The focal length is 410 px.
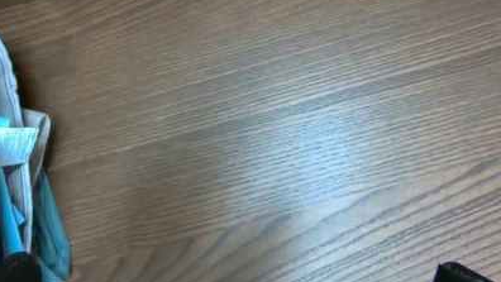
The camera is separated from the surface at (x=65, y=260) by 34.2 centimeters.
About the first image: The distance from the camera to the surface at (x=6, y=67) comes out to 30.7 centimeters.
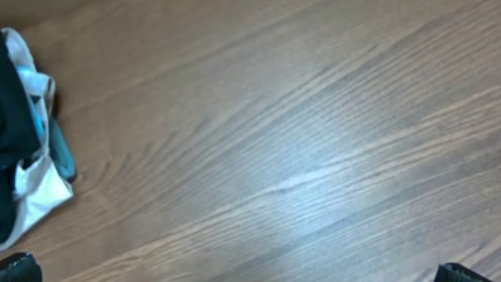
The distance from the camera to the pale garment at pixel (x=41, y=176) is 47.9 centimeters.
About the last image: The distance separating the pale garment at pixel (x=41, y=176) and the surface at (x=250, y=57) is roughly 31.1 centimeters.
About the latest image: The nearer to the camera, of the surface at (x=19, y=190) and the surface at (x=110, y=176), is the surface at (x=19, y=190).
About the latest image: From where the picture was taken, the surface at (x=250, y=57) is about 57.6 centimeters away.
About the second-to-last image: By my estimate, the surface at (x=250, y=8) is 38.1 centimeters from the camera.
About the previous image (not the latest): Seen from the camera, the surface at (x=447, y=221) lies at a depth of 35.6 centimeters.
